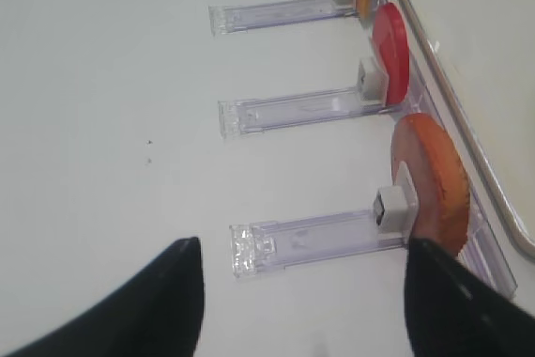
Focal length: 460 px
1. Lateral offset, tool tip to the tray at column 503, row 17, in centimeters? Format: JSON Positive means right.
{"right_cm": 21.1}
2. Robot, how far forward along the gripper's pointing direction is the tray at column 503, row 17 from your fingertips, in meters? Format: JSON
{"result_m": 0.390}
